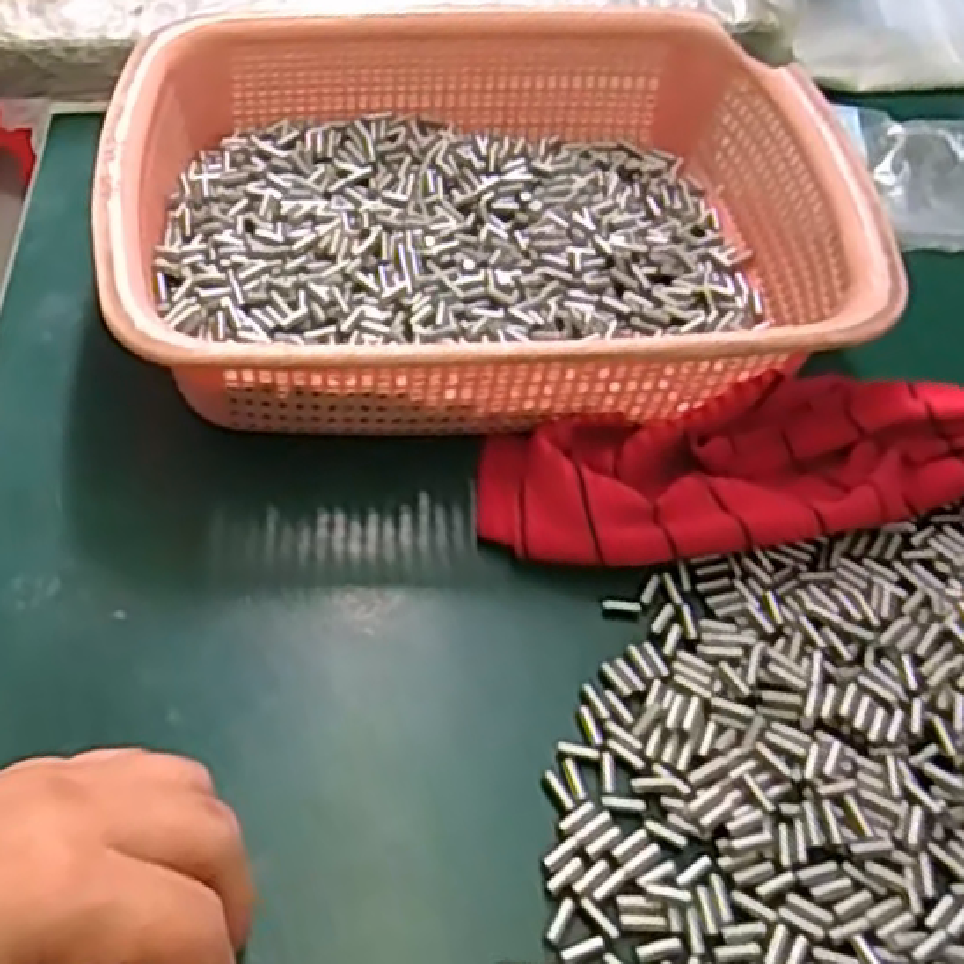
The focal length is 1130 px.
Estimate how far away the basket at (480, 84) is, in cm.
47.6
